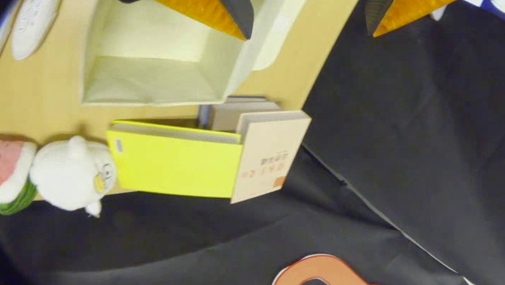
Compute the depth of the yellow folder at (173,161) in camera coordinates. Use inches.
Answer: Approx. 16.8 in
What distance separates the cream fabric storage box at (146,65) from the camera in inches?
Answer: Approx. 12.7 in
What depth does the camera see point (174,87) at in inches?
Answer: Approx. 12.0 in
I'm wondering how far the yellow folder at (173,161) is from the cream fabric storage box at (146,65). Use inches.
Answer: Approx. 8.1 in
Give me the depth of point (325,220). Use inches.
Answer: Approx. 25.7 in
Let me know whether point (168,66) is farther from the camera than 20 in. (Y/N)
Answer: N
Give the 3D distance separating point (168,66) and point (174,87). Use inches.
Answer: Approx. 2.9 in
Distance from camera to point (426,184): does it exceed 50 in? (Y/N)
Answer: N
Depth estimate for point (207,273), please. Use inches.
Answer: Approx. 17.4 in
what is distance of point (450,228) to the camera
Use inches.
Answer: Approx. 19.3 in
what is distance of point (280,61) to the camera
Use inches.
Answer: Approx. 20.3 in
